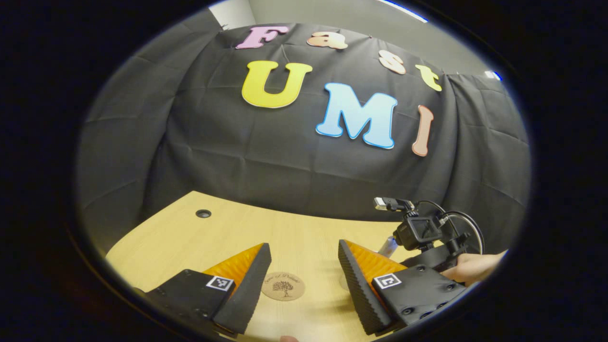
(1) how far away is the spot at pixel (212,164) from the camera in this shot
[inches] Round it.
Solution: 28 in
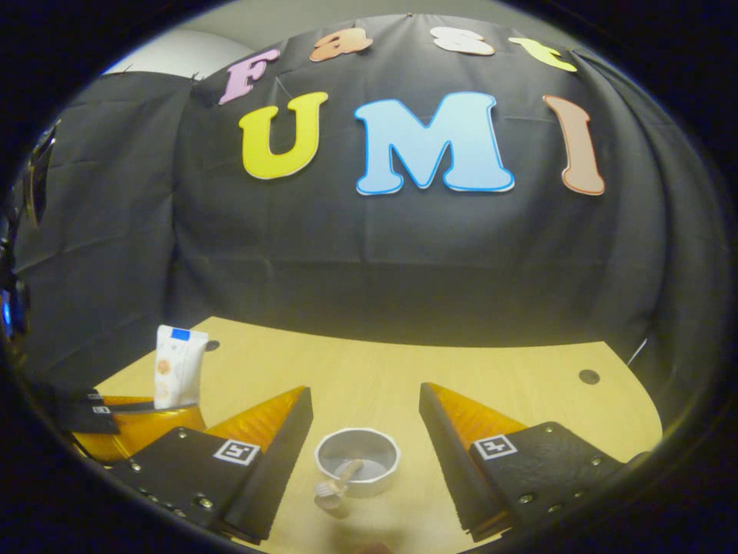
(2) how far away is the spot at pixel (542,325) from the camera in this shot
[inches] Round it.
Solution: 20 in
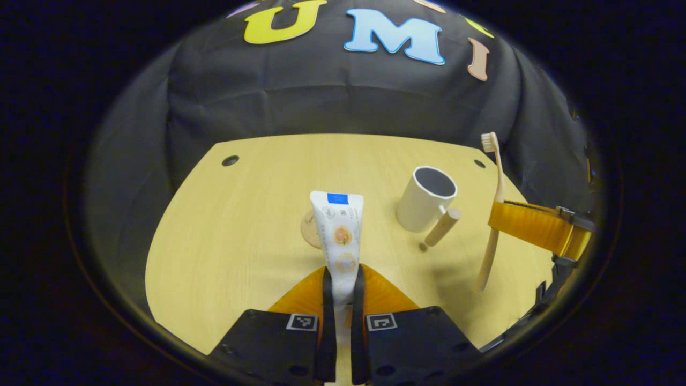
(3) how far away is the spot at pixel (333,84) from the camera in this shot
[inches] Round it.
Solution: 21 in
